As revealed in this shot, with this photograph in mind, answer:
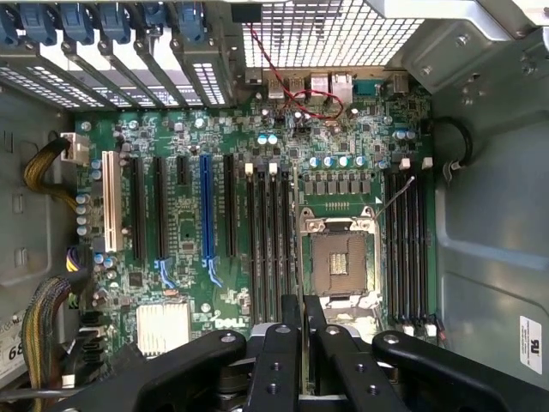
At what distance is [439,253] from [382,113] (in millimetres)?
138

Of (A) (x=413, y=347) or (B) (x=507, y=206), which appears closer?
(A) (x=413, y=347)

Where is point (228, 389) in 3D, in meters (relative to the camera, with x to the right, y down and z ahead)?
(-0.014, 0.053, 0.100)

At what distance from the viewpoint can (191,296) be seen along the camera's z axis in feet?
0.99

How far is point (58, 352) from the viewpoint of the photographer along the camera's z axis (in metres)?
0.29

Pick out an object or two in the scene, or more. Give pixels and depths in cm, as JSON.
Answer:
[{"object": "CPU socket", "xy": [336, 262], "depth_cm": 30.5}]

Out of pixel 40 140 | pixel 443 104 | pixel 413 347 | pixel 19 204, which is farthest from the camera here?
pixel 443 104

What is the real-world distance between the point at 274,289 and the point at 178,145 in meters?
0.15

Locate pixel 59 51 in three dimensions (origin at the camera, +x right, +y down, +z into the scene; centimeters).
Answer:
(-12.4, -9.2, 19.3)

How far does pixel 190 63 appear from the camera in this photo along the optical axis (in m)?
0.21

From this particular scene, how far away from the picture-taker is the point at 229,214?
29.5cm

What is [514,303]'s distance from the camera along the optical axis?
21.5cm

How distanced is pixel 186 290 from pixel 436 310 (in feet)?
0.75

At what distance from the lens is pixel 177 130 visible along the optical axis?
0.30 m

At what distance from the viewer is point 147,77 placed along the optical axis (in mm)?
229

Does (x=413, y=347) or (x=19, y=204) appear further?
(x=19, y=204)

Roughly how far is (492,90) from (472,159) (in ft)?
0.17

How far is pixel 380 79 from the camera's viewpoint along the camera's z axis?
293 mm
